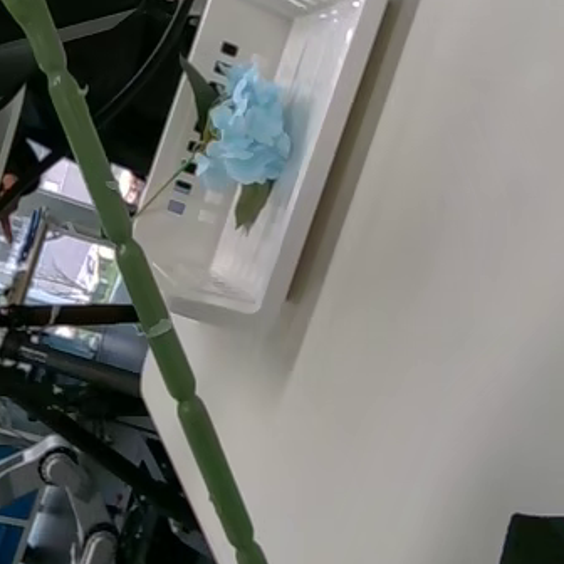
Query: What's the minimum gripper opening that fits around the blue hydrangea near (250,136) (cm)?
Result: 8cm
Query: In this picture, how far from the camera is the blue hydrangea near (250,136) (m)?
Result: 0.65m
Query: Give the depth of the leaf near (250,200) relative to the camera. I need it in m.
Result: 0.72m
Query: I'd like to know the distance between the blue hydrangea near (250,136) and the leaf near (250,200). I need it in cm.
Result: 10cm
